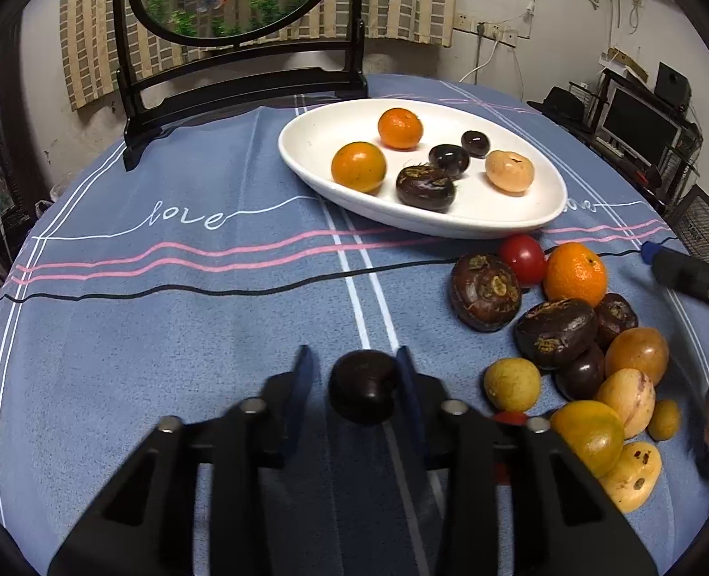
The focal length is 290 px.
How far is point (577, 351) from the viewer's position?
0.331ft

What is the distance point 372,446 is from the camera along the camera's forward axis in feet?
0.33

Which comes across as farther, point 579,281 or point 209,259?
point 209,259

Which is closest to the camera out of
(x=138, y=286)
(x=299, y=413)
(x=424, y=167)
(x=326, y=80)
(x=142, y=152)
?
(x=299, y=413)

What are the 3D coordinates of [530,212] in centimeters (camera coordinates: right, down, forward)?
(14.1, -5.9, 19.0)

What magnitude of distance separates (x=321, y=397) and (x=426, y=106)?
1.103ft

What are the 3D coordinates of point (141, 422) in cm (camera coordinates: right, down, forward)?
(-9.8, 6.3, 9.2)

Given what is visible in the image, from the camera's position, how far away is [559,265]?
13.5 centimetres

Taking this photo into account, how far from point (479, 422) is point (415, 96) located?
472mm

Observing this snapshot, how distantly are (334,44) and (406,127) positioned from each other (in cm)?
22.1

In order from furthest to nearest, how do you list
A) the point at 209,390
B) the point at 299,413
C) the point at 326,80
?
the point at 326,80, the point at 209,390, the point at 299,413

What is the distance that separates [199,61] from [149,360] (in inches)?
15.26

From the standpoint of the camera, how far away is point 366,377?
101 mm

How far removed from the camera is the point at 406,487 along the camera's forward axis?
0.295ft

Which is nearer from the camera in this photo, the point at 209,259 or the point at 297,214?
the point at 209,259

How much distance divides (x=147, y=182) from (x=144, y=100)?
3.086ft

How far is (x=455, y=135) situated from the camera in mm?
276

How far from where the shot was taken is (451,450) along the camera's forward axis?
6.4 cm

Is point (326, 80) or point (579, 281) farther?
point (326, 80)

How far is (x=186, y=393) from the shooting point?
10.6 cm

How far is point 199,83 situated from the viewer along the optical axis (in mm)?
708

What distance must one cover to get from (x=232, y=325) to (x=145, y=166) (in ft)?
0.90

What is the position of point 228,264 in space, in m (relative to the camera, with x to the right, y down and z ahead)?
(-0.074, -0.013, 0.155)
